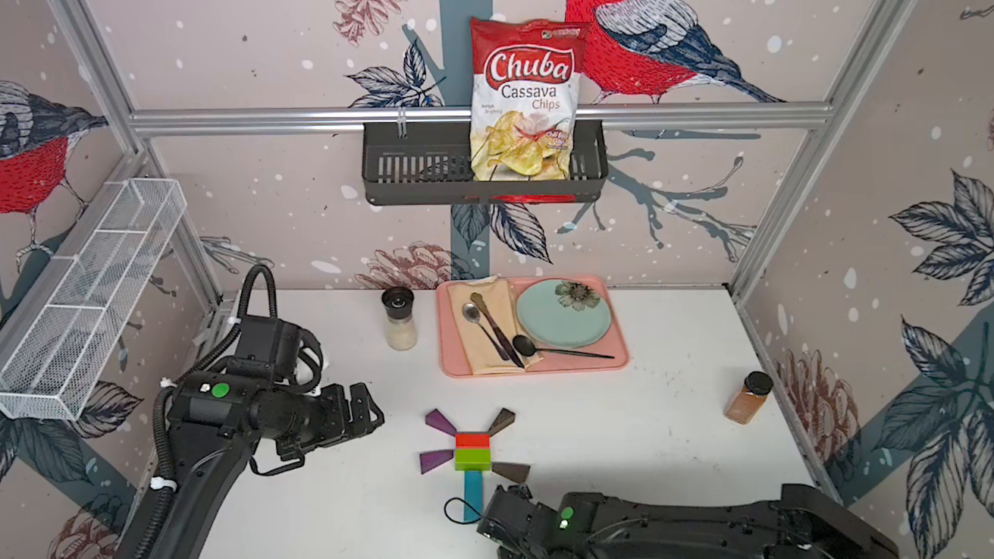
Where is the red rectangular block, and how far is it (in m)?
(462, 441), 0.966 m
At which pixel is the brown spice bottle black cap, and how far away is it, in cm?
(743, 408), 97.6 cm
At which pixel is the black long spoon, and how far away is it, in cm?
(523, 344), 110.8 cm
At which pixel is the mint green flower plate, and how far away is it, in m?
(550, 313), 1.174 m
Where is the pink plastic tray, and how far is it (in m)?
(506, 326), 1.153 m
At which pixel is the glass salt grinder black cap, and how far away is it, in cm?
(402, 335), 110.6 cm
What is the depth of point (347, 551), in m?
0.87
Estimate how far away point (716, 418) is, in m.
1.02
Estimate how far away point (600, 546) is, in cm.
56.7
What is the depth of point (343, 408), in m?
0.67
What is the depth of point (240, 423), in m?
0.49
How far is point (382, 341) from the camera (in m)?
1.14
